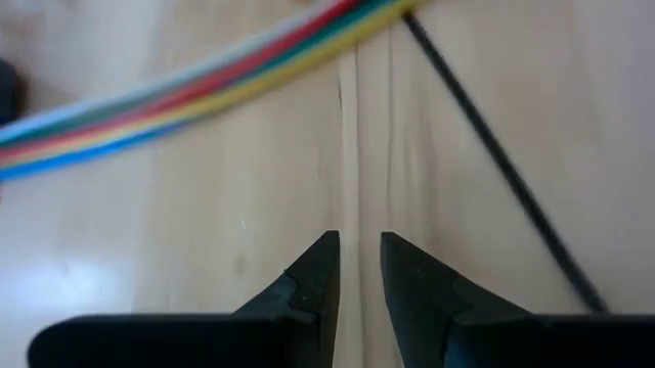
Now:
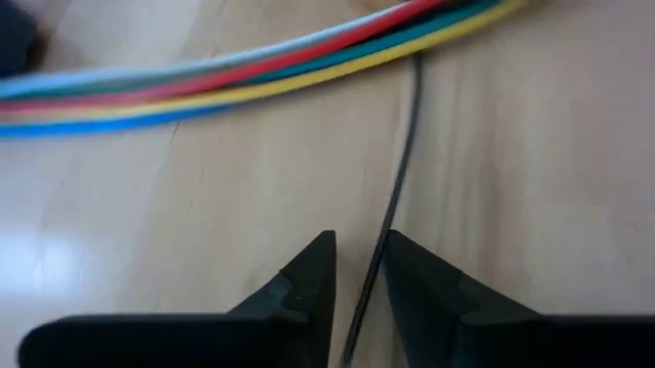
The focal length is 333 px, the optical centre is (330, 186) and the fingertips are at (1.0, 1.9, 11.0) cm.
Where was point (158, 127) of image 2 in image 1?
[139, 146]
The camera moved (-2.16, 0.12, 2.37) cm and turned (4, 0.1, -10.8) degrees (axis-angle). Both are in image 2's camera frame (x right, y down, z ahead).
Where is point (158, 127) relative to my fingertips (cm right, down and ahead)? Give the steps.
Match in image 1: (139, 146)
Lens distortion: small
Corrected for the turn = (139, 146) rotated by (-4, -0.1, 10.8) degrees = (149, 135)
Disparity in x = 149 - 158 = -9 px, too small to triangulate
Depth ~ 13.7 cm
Right of the camera = (x - centre x) * depth / focal length = (158 - 330) * 13.7 / 333 = -7.1 cm
Down from the camera = (y - centre y) * depth / focal length = (127 - 186) * 13.7 / 333 = -2.4 cm
Offset = (right, down, depth) - fingertips = (-7.1, -2.4, 13.7) - (1.0, 1.9, 11.0) = (-8.1, -4.3, 2.7) cm
Between the fingers? no
